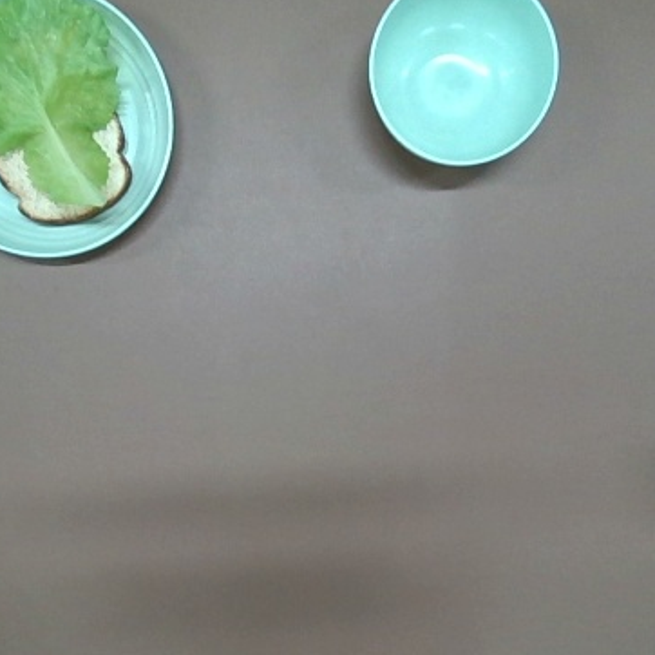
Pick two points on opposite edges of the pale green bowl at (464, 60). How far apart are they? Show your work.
Actual size ≈ 13.4 cm
Edges: (370, 77), (556, 77)
Size in the image = 556 − 370 = 186 px
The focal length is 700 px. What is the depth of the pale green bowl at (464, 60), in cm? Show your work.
Depth = focal length × actual size / size in the image = 700 × 13.4 / 186 = 50.4 cm
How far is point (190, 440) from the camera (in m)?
0.587
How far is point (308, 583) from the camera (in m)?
0.608
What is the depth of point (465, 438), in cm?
59.1
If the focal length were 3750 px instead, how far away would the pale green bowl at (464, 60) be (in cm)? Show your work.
Depth = focal length × actual size / size in the image = 3750 × 13.4 / 186 = 270.2 cm
